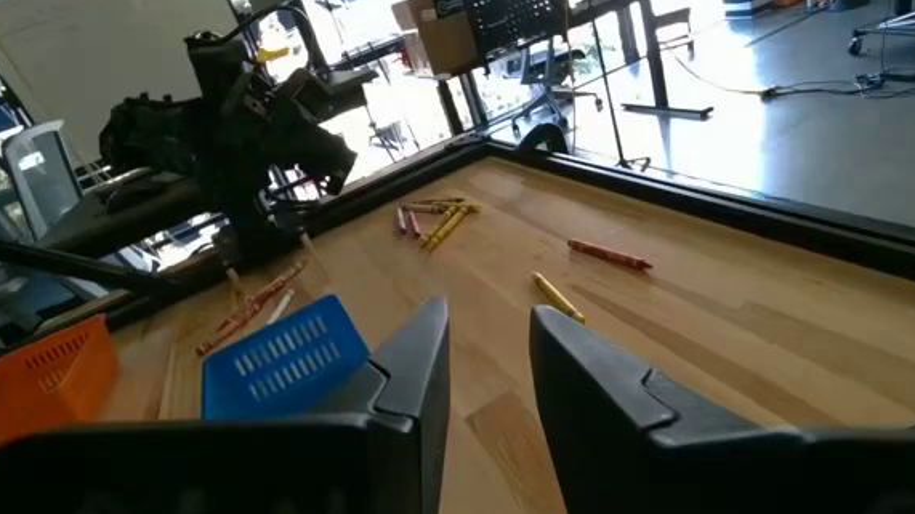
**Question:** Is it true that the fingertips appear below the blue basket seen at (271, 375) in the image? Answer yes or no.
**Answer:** No

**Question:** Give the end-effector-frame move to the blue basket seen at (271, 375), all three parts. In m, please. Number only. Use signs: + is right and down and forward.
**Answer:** -0.157, +0.199, +0.258

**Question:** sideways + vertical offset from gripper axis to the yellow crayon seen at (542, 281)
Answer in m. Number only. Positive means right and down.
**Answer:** +0.067, +0.140

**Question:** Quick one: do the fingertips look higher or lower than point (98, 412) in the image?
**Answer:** Higher

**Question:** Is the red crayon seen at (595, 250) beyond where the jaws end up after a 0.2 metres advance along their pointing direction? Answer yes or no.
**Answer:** Yes

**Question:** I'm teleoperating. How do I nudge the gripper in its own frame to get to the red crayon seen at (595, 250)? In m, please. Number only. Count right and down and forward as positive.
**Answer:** +0.118, +0.123, +0.339

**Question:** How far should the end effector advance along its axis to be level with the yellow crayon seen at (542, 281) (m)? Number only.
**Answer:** 0.313

